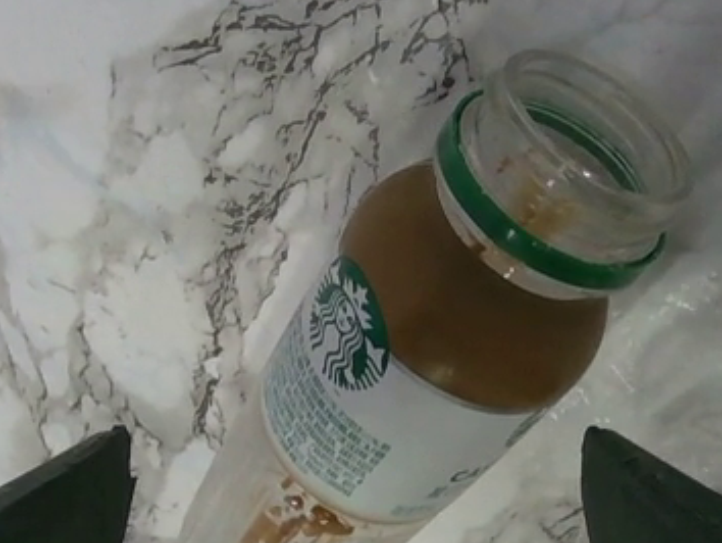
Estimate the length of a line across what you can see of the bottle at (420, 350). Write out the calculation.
Physical size: about 4.7 cm
Opposite edges: (331, 264), (515, 442)
Size in the image = sqrt((515 - 331)^2 + (442 - 264)^2) = 256 px
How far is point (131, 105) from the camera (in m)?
0.198
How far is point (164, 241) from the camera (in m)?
0.222
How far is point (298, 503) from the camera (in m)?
0.171
